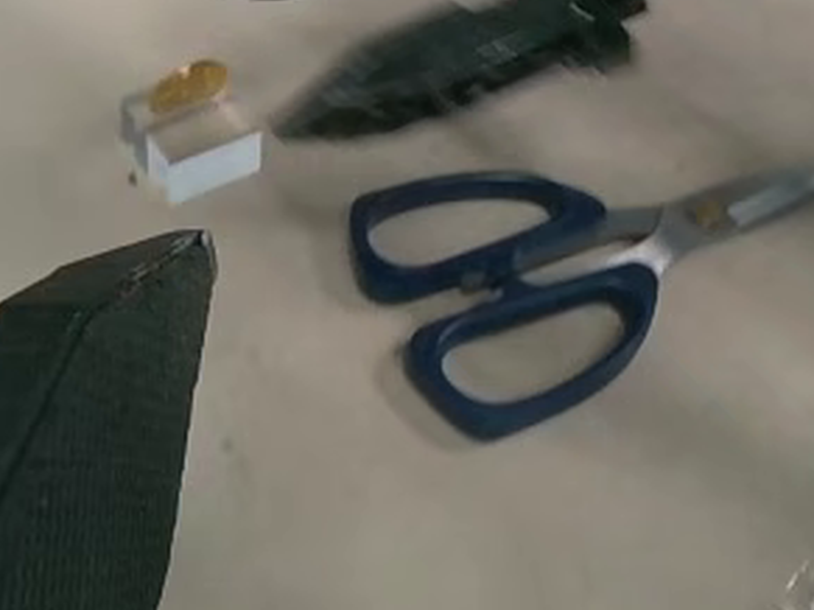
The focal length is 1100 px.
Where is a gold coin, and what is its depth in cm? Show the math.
Pixel: (188, 88)
Edge pixels: (149, 98), (229, 72)
Apparent span = sqrt((229 - 149)^2 + (98 - 72)^2) = 84 px
True span: about 2.5 cm
Depth = focal length * true span / apparent span = 1100 * 2.5 / 84 = 32.7 cm
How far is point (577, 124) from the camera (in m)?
0.359
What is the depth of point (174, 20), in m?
0.362
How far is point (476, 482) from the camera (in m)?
0.267
